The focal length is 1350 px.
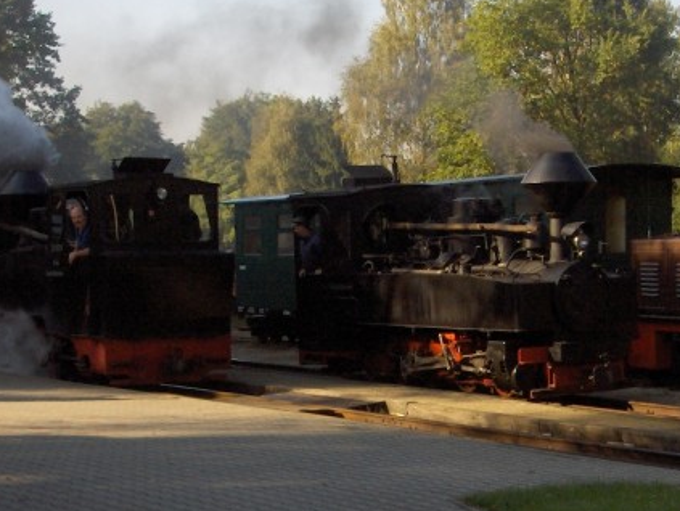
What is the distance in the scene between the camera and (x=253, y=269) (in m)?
28.9

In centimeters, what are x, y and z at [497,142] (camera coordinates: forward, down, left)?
(3203, -269, -374)

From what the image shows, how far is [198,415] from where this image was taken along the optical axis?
14601 mm

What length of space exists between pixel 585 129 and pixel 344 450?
130ft

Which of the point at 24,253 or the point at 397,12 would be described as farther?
the point at 397,12

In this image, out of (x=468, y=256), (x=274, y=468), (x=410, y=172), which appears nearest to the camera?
(x=274, y=468)

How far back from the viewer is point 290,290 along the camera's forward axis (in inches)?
1074

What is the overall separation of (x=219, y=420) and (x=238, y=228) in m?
15.9

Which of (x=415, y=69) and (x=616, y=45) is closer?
(x=616, y=45)

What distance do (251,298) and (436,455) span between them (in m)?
17.3

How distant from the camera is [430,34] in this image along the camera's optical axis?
6481 cm

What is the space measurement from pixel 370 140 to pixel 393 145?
1083 mm

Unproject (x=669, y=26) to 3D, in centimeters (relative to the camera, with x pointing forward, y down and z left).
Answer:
(5486, -933, -1342)

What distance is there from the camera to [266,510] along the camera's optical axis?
9.22 metres

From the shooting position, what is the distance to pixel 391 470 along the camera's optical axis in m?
11.0

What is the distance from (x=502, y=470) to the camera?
11022mm

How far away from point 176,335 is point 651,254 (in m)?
7.10

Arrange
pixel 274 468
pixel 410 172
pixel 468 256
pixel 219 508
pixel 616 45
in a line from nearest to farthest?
pixel 219 508 < pixel 274 468 < pixel 468 256 < pixel 616 45 < pixel 410 172

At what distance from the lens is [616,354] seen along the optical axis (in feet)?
55.7

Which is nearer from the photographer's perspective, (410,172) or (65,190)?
(65,190)

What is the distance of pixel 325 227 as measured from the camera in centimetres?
2024

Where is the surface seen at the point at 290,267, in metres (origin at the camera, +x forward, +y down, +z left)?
(27.25, 0.25, 0.99)

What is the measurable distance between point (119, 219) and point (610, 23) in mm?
34952
